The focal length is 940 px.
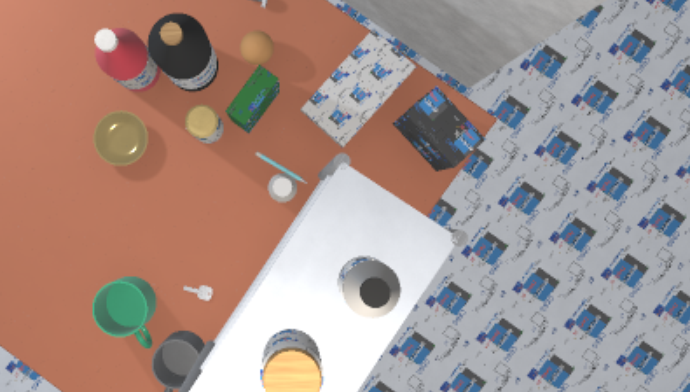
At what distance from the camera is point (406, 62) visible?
5.177 feet

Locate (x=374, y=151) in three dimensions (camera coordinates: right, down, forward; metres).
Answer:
(0.049, -0.076, 1.609)

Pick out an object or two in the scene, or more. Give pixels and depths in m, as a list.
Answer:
- bottle (126, 58): 1.364 m
- jar (292, 368): 0.941 m
- box (358, 88): 1.573 m

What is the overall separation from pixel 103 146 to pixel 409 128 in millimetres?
516

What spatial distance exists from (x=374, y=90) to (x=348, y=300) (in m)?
0.654

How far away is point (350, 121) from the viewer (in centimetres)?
157.1

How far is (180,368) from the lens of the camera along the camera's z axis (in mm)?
1580

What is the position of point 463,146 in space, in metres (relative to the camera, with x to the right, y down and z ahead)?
(0.176, -0.075, 1.440)

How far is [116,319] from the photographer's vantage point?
1.574 m

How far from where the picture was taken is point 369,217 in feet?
3.567

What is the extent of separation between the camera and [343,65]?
1571mm

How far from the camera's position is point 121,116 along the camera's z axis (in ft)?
5.141

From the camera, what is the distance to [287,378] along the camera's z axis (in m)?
0.941

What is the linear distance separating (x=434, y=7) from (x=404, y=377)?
100.8 cm
